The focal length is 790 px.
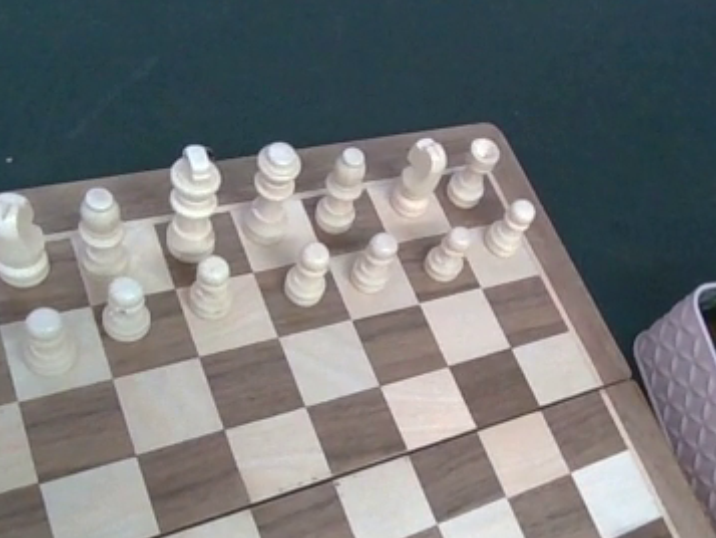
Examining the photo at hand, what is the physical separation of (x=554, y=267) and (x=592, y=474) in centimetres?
9.6

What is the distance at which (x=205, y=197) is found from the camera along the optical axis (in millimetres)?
279

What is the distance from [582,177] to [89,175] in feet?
0.805

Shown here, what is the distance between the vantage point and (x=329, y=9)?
44.0 centimetres

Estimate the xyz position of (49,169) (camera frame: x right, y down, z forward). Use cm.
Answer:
(-12.9, -4.1, 34.6)

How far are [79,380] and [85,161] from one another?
116mm

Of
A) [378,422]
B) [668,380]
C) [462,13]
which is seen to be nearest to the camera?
[378,422]

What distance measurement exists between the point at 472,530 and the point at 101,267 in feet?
0.540

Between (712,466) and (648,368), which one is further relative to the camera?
(648,368)

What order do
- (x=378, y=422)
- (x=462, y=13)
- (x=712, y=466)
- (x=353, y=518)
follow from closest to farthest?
(x=353, y=518) → (x=378, y=422) → (x=712, y=466) → (x=462, y=13)

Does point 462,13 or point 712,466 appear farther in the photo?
point 462,13

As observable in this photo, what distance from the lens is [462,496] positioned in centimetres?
28.5

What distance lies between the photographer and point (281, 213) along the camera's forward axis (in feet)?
1.025

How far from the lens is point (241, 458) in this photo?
0.274 meters

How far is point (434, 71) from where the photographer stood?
0.435 metres

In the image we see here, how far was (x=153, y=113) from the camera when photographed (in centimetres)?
37.5

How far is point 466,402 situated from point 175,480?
113 millimetres

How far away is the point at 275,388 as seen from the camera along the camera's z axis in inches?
11.46

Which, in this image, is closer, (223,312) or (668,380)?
(223,312)

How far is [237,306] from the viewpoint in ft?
1.002

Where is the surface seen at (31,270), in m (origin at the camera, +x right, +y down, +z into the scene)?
(-0.113, 0.001, 0.285)

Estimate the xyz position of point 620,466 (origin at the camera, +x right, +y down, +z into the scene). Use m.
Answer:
(0.107, 0.080, 0.306)

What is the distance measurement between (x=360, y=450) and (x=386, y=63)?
0.227m
